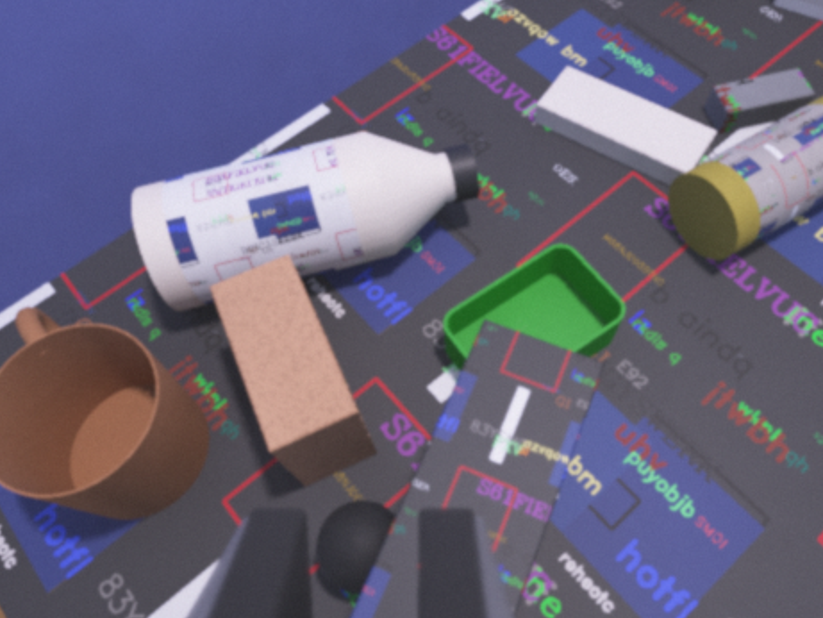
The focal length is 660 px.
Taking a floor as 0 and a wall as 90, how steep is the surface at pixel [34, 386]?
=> 88 degrees
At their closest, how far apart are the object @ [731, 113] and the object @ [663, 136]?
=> 0.014 meters
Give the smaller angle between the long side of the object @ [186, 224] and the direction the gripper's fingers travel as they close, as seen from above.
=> 15 degrees
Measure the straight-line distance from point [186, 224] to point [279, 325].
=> 0.077 meters
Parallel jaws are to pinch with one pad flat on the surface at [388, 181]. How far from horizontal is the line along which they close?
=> 50 degrees
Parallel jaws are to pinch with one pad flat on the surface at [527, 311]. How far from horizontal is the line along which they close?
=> 90 degrees
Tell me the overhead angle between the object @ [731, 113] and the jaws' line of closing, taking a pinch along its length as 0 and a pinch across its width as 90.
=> 13 degrees
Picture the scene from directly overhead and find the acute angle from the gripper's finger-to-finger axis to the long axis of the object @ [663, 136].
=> 35 degrees
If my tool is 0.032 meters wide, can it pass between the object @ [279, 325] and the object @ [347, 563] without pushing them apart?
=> No
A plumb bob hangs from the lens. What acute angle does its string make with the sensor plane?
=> 62 degrees
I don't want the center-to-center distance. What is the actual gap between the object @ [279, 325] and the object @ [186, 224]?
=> 0.012 meters
